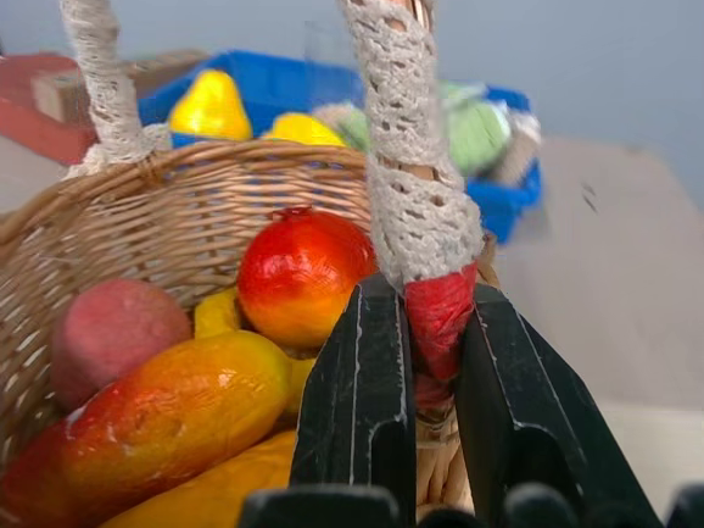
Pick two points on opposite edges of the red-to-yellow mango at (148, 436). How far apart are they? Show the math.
Actual span ≈ 4.3 cm
Opposite edges: (118, 379), (175, 485)
Apparent span = √((175 - 118)² + (485 - 379)²) = 120 px
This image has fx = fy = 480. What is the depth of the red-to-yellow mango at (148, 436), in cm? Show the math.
Depth = focal length × actual span / apparent span = 480 × 4.3 / 120 = 17.2 cm
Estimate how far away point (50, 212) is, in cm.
19.2
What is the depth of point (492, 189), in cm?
37.8
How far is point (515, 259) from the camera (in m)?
0.410
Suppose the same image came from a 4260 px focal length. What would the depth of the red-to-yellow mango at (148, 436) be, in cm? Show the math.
Depth = focal length × actual span / apparent span = 4260 × 4.3 / 120 = 152.7 cm
